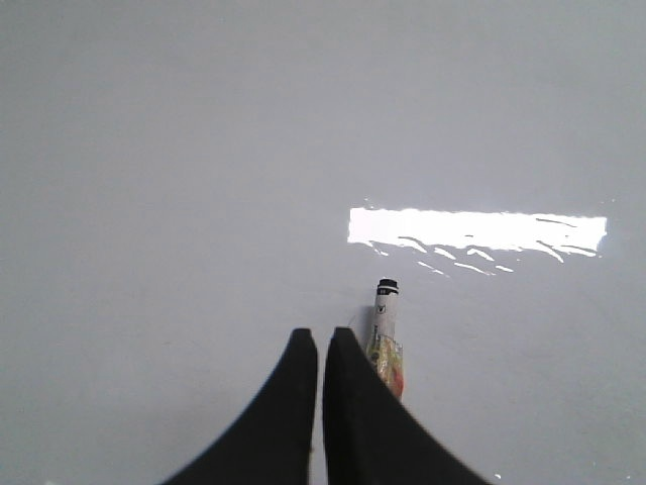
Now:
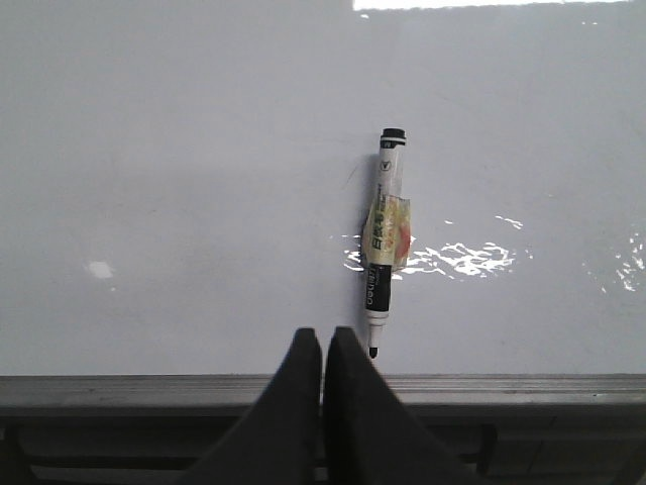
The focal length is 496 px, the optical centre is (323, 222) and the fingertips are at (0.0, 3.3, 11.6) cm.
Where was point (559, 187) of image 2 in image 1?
[534, 348]
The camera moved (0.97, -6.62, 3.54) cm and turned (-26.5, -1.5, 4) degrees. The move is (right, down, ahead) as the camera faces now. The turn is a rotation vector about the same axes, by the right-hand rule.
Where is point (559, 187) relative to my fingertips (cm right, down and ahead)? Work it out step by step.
Same point in image 1: (534, 348)
Lens distortion: small
Corrected for the turn = (534, 348) rotated by (26.5, 1.5, -4) degrees = (550, 99)
Parallax in y = 99 − 187 = -88 px
Pixels from centre = 99 − 222 = -123 px
Depth = (focal length × move down − pixels from centre × move ahead) ÷ parallax = (496 × (-6.62) − (-123) × 3.54) ÷ (-88) = (-3283.52 − (-435.42)) ÷ (-88) = -2848.1 ÷ (-88) = 32.4 cm
Right of the camera ≈ 15.2 cm
Down from the camera ≈ -2.2 cm
Offset = (right, down, depth) − fingertips = (15.2, -2.2, 32.4) − (0.0, 3.3, 11.6) = (15.2, -5.5, 20.8) cm
Between the fingers? no
